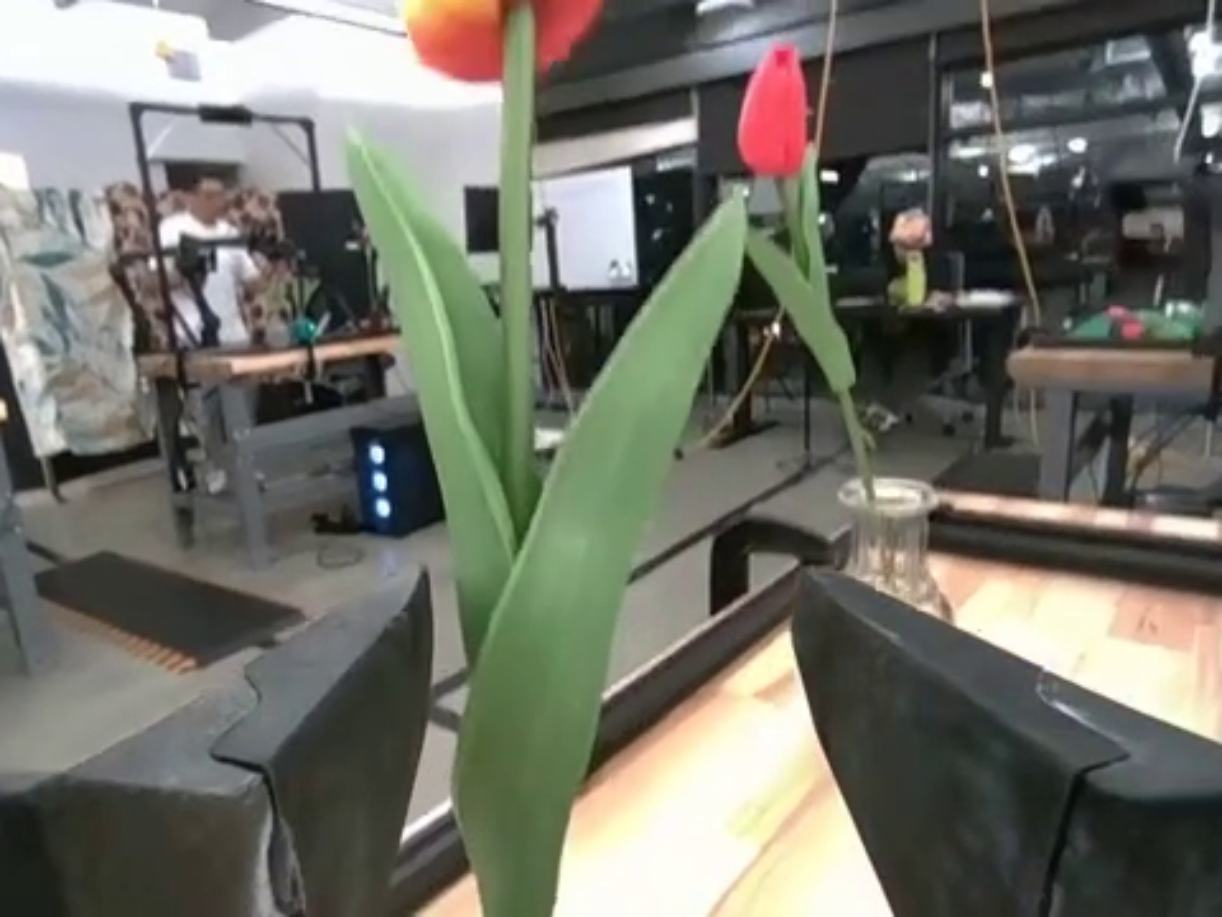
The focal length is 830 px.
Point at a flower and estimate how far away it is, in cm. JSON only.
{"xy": [775, 92], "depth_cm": 33.2}
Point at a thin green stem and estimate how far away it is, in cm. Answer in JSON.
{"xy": [515, 495], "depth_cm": 10.8}
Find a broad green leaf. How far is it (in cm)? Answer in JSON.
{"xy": [538, 678], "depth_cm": 10.4}
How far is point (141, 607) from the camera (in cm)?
300.0
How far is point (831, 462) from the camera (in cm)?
422.1
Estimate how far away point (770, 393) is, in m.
4.98
